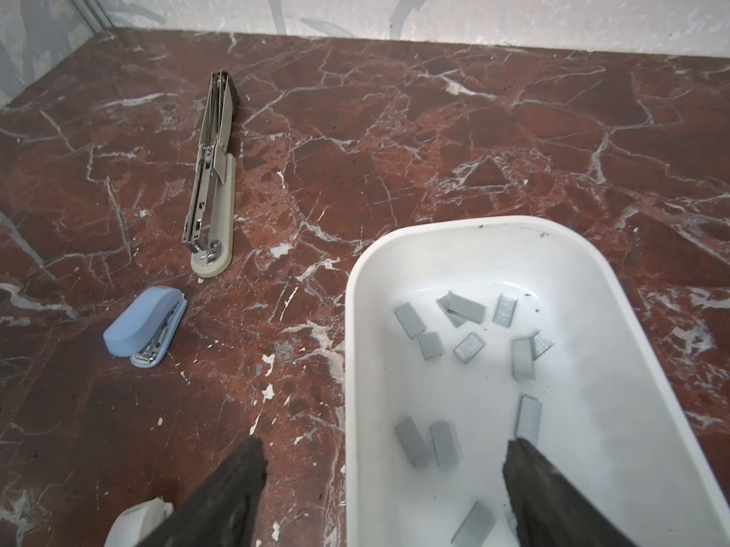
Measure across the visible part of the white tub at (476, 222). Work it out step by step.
Physical span ≈ 16.5 cm
Edges: (346, 381), (668, 381)
Span in the image = 668 - 346 = 322 px
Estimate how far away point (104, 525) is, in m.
0.205
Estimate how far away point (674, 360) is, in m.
0.222
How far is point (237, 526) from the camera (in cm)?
7.8
